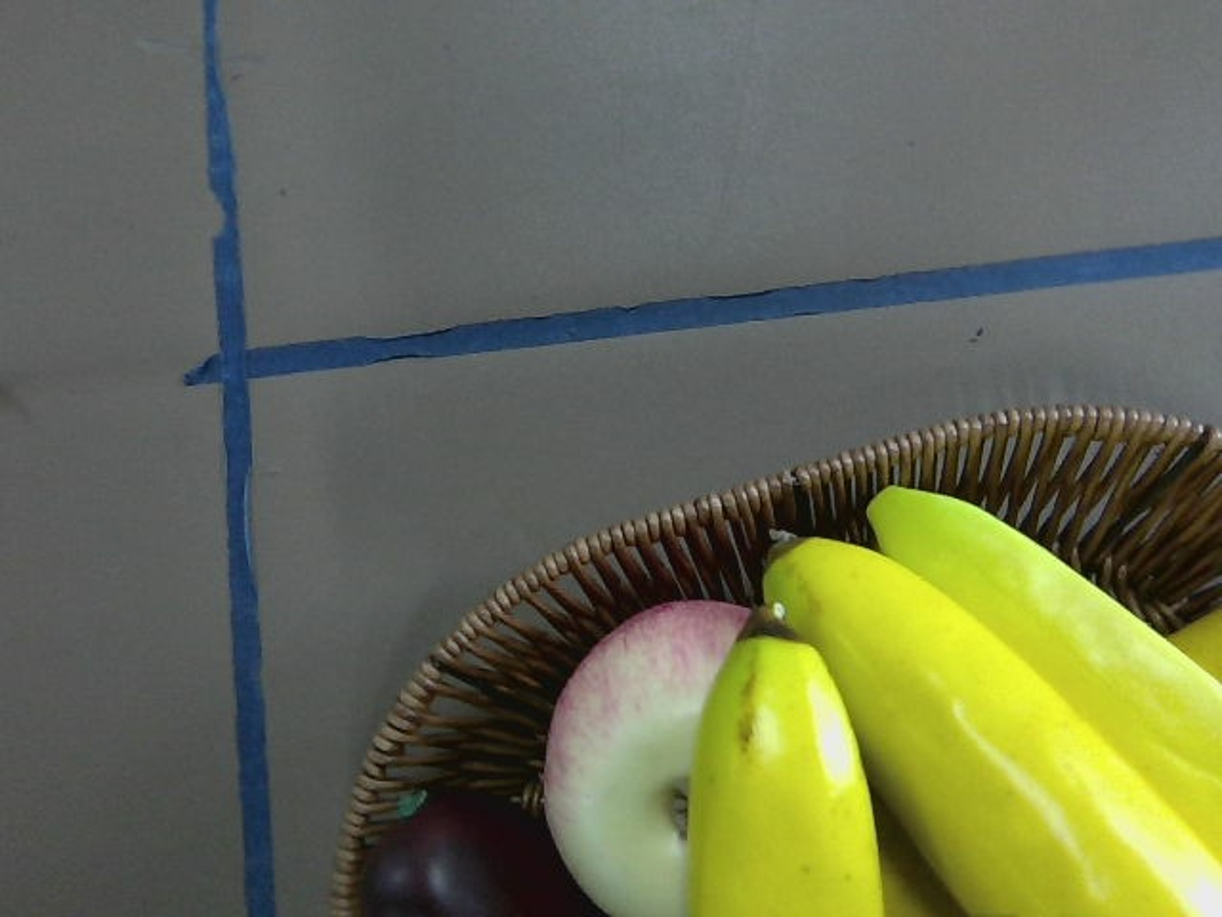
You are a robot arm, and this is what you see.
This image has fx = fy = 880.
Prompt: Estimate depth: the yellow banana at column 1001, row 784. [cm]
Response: 16.4 centimetres

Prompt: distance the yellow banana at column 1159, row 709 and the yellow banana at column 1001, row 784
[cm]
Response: 4.2 centimetres

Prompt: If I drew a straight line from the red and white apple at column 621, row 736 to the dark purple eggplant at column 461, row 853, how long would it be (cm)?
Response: 5.4 centimetres

